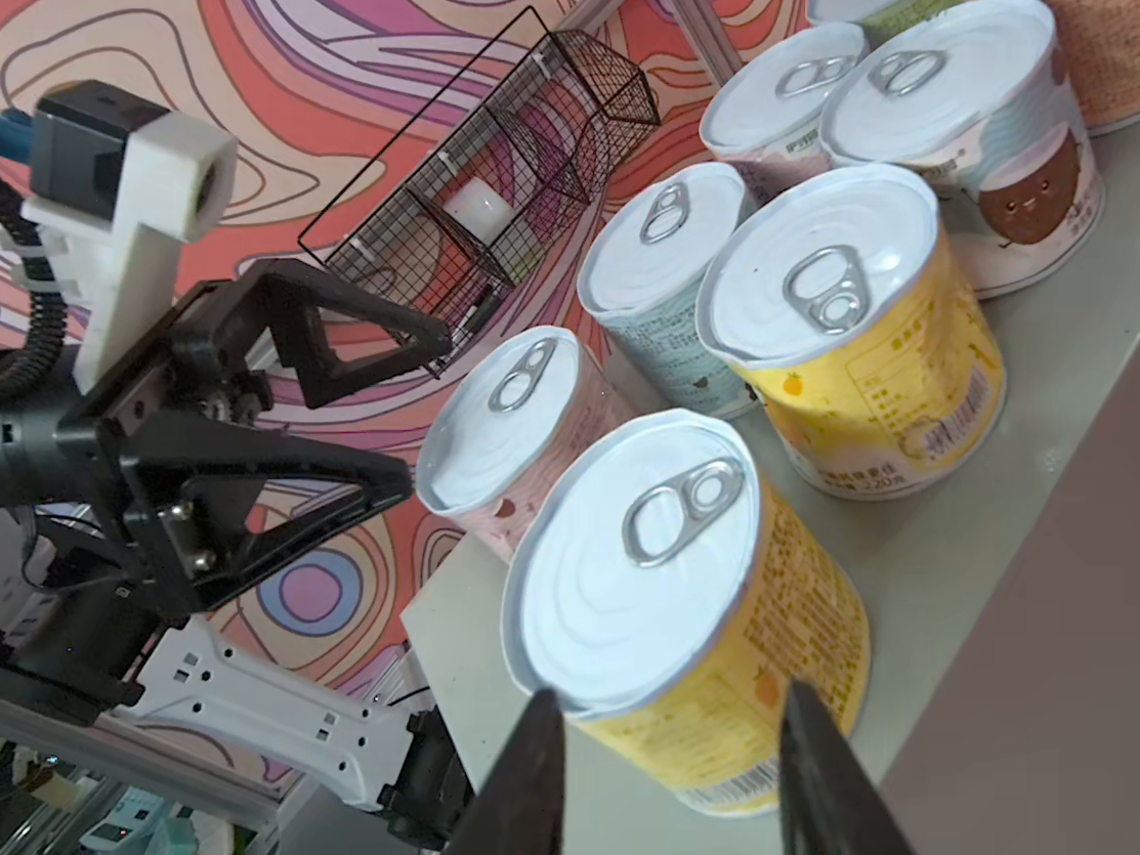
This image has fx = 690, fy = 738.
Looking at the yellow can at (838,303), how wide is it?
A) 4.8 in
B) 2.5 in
B
